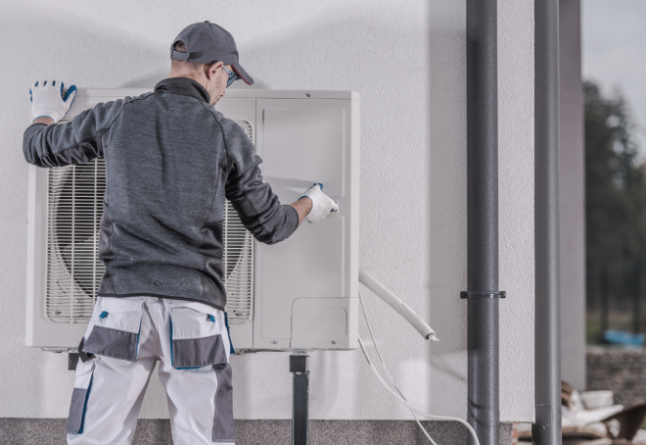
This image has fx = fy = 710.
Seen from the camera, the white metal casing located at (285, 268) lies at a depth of two hundred twenty-three centimetres.
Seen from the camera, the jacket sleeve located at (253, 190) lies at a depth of one hundred ninety-six centimetres.
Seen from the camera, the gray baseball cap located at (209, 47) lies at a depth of one hundred ninety-seven centimetres.
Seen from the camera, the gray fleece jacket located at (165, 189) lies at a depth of one hundred eighty-six centimetres.
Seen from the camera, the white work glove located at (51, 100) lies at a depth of two hundred twenty centimetres.
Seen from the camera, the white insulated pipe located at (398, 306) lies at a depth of two hundred thirty-eight centimetres.
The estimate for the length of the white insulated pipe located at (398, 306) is thirty-five centimetres.
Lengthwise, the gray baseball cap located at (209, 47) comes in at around twenty-four centimetres.
